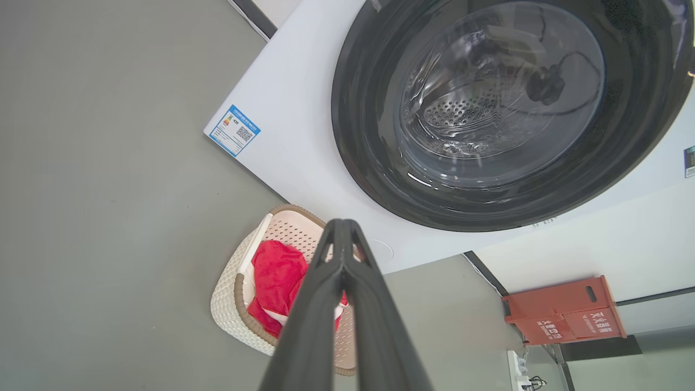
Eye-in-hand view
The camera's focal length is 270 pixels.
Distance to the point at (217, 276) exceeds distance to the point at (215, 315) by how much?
About 75mm.

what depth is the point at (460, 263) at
About 1235mm.

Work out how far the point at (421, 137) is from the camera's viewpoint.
About 475mm.

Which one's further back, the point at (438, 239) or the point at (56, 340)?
The point at (438, 239).

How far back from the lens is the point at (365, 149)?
About 469mm.

